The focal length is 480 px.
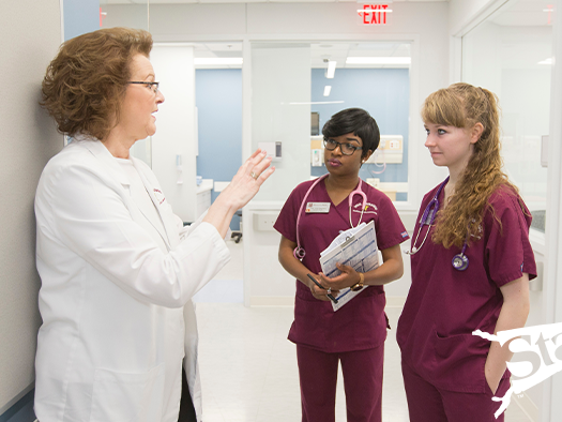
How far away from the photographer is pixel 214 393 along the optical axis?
9.56 feet

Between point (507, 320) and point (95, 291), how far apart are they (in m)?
1.06

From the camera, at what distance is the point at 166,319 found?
1186mm

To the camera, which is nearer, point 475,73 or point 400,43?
point 475,73

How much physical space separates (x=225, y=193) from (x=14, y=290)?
0.50 meters

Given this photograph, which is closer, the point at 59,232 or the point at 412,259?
the point at 59,232

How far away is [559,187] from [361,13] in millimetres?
2754

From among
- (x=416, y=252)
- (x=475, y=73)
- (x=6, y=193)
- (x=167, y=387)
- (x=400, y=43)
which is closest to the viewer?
(x=6, y=193)

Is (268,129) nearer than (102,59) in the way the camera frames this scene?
No

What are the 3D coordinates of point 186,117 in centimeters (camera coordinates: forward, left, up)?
(687, 135, 134)

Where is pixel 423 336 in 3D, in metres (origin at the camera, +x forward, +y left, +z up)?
(1.44, -0.43, -0.38)

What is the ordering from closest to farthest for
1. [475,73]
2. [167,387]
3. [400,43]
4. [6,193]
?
[6,193] → [167,387] → [475,73] → [400,43]

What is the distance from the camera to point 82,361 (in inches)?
40.0

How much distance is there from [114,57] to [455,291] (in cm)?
109

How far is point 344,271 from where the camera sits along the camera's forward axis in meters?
1.74

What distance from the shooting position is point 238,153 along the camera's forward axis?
8.59 meters

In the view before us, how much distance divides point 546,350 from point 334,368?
1.31 meters

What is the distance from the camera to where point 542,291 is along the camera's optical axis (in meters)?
2.52

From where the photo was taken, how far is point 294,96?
459 centimetres

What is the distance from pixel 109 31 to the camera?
1099mm

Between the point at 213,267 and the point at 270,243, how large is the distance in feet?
11.8

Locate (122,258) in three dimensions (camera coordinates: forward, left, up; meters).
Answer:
(0.95, 0.31, -0.09)

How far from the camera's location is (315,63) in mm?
4569
